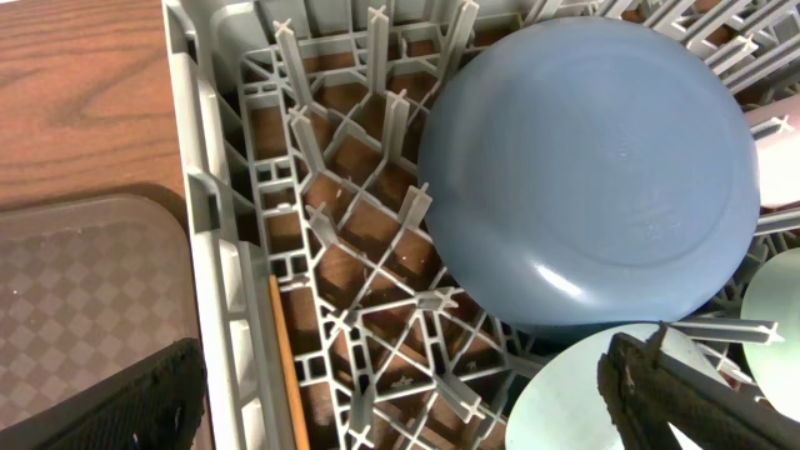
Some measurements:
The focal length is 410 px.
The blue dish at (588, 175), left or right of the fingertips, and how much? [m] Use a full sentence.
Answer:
To line the gripper up with the blue dish at (588, 175), it needs to move 0.095 m to the right.
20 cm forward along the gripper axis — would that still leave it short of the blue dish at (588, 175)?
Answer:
No
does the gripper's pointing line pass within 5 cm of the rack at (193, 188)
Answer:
No
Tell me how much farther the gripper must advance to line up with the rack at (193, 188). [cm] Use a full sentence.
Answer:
Projected onto the approach axis, the distance from the fingertips to the rack at (193, 188) comes to 10.9 cm.
